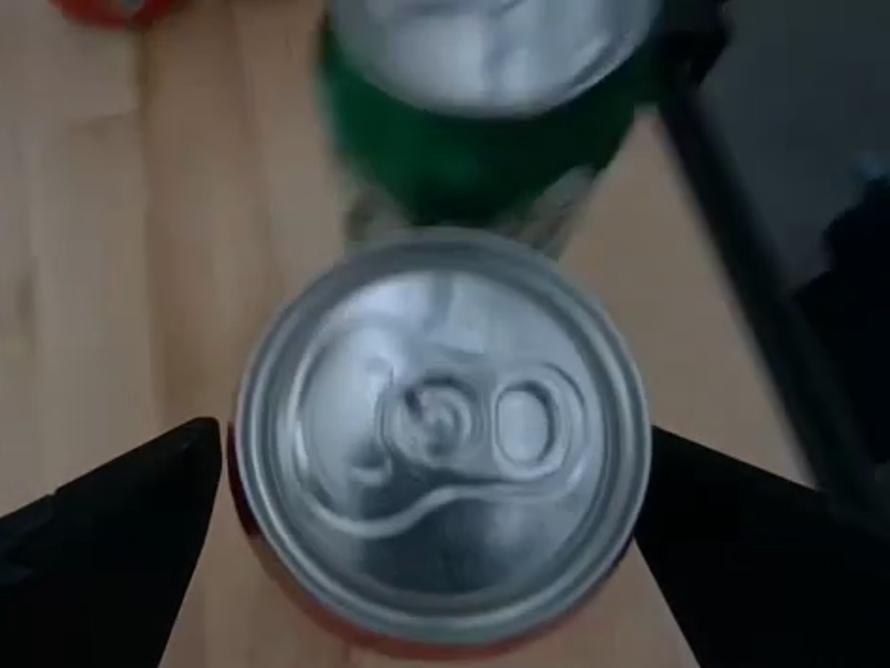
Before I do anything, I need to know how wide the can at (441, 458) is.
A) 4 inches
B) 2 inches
B
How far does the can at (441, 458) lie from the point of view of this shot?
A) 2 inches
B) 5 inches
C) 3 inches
C
